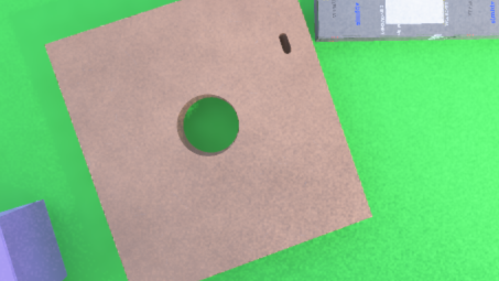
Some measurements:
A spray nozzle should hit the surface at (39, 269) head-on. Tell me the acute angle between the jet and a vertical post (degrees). around 90 degrees
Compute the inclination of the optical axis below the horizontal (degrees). around 87 degrees
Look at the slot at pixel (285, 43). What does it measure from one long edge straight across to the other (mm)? around 6 mm
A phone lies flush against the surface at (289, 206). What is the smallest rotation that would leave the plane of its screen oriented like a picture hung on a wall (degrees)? around 90 degrees
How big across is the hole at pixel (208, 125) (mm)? around 41 mm
